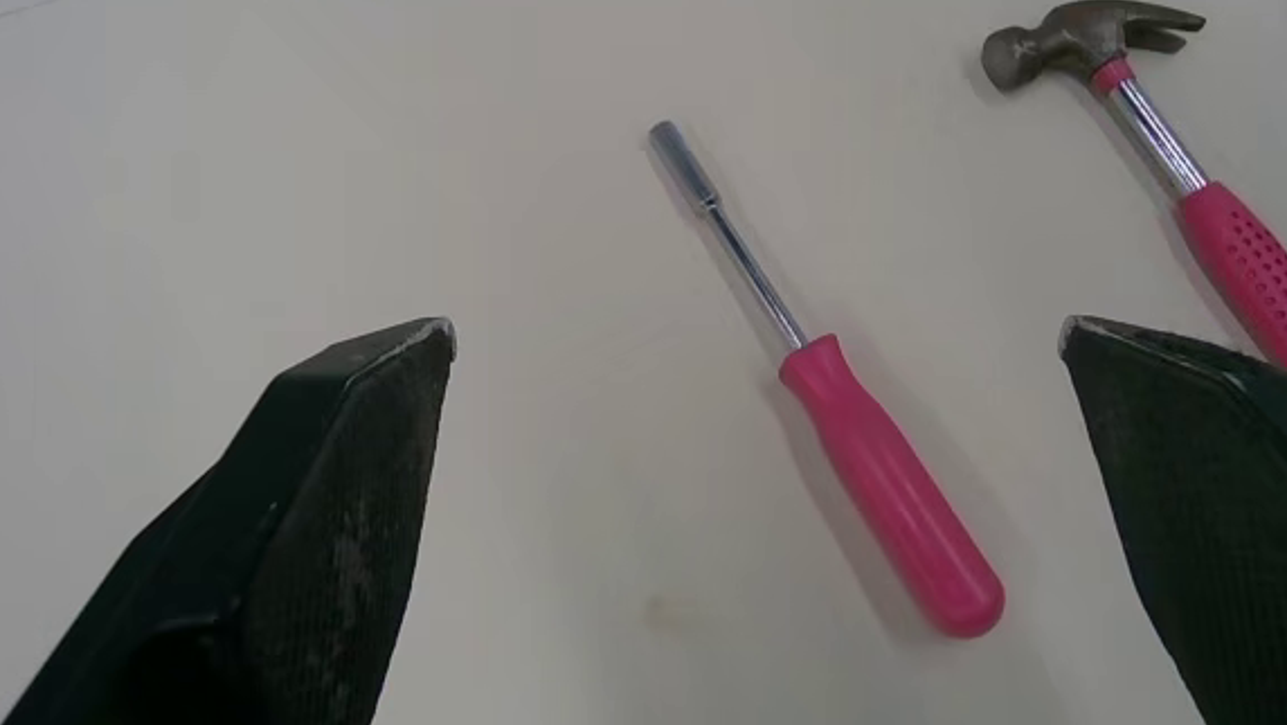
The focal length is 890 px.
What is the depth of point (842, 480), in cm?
24.2
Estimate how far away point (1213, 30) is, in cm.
31.5
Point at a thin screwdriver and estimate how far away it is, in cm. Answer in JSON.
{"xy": [930, 546], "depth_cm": 22.6}
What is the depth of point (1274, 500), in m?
0.067
